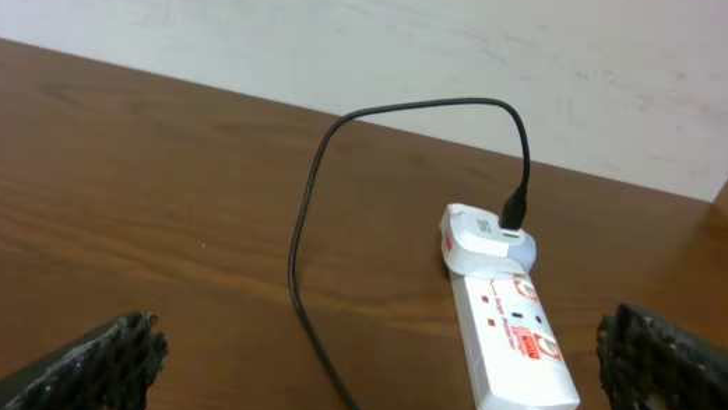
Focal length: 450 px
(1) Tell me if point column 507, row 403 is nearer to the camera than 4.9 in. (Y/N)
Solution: N.
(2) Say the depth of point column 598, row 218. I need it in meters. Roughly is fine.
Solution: 0.54 m.
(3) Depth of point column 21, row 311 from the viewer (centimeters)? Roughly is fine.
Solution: 27 cm.
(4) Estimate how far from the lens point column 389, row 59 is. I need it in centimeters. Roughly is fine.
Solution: 57 cm.
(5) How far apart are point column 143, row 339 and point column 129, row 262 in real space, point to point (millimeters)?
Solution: 264 mm.
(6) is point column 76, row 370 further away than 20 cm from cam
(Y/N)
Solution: N.
